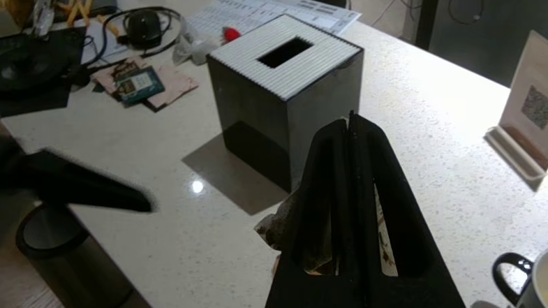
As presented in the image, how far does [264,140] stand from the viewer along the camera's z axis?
1.821 feet

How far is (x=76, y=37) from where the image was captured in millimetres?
892

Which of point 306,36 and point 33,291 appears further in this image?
point 33,291

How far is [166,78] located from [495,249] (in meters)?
0.575

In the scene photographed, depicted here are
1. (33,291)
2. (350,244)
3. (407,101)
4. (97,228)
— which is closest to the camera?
(350,244)

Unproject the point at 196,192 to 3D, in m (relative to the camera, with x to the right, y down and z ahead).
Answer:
(-0.102, 0.050, 0.598)

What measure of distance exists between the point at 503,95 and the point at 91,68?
2.302ft

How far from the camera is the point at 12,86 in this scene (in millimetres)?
765

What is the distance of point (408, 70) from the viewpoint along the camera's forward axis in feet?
2.437

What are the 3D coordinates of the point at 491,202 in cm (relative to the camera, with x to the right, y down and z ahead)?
(27.6, 6.3, 55.1)

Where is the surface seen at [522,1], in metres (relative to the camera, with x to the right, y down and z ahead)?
(0.891, -0.551, 1.531)

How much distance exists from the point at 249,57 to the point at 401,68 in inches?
13.01

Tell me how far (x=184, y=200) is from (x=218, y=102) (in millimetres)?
134

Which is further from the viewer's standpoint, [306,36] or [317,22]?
[317,22]

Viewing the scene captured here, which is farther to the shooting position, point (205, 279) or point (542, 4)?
point (542, 4)

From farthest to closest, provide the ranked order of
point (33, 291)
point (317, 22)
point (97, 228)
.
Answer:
point (33, 291)
point (317, 22)
point (97, 228)

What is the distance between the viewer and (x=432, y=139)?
63.7cm

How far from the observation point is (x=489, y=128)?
25.24 inches

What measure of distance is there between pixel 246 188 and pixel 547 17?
1.446m

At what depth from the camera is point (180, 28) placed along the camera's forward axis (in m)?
0.887

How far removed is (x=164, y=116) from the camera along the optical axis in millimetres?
714

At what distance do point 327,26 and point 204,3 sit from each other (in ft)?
0.952

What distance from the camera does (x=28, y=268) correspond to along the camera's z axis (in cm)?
150.8
